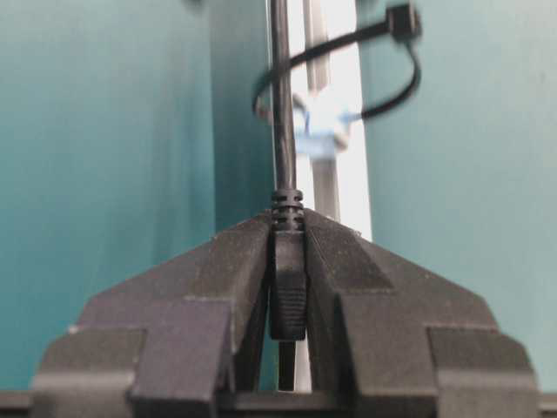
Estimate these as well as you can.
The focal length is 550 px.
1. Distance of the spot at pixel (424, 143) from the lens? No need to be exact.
The spot at pixel (424, 143) lies at roughly 0.21 m from the camera.
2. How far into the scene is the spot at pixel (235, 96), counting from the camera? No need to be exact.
The estimated depth of the spot at pixel (235, 96) from the camera is 0.21 m.
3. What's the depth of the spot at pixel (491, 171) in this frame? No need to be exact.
In camera coordinates, the spot at pixel (491, 171) has a depth of 0.21 m.
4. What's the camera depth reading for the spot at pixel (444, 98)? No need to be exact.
Relative to the camera, the spot at pixel (444, 98) sits at a depth of 0.22 m.
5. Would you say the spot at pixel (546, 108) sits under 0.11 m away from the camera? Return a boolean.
False
